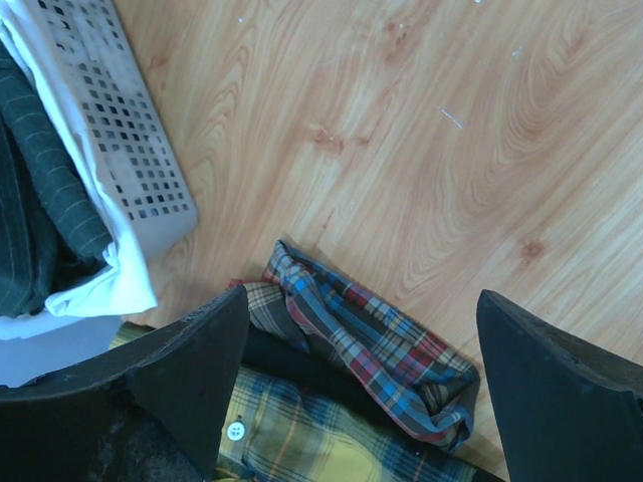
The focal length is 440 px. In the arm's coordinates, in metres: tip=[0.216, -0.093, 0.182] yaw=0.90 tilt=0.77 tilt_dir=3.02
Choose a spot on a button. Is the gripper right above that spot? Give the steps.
Button: pixel (235, 431)
Where the gripper would land: (476, 215)
Offset right in the picture ≈ -0.141 m
Offset up in the picture ≈ -0.160 m
Picture right, in the arm's axes = (cos(yaw), sin(yaw)) = (cos(0.90), sin(0.90)) = (0.622, 0.783)
Picture up, in the arm's axes = (-sin(yaw), cos(yaw)) = (-0.783, 0.622)
Move = offset right · picture right + offset up · picture up = -0.141 · (0.622, 0.783) + (-0.160) · (-0.783, 0.622) = (0.038, -0.210) m
New position = tip + move = (0.216, -0.093) + (0.038, -0.210) = (0.254, -0.303) m
Distance to move = √(0.038² + (-0.210)²) = 0.213 m
Lined up (within 0.02 m)? 0.213 ≥ 0.02, so no
